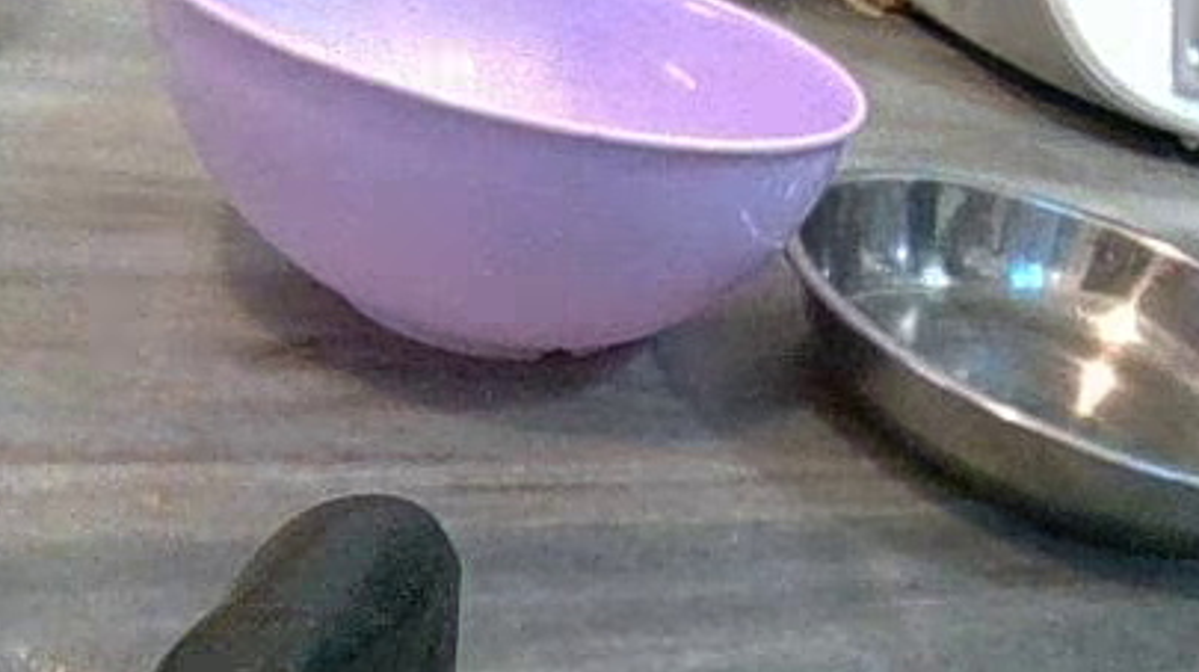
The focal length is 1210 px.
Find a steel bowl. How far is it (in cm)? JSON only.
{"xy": [1058, 356], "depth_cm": 31.1}
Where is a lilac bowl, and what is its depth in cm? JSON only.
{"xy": [525, 143], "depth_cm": 18.8}
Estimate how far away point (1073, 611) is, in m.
0.234
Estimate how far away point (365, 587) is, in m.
0.083
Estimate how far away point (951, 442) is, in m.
0.248
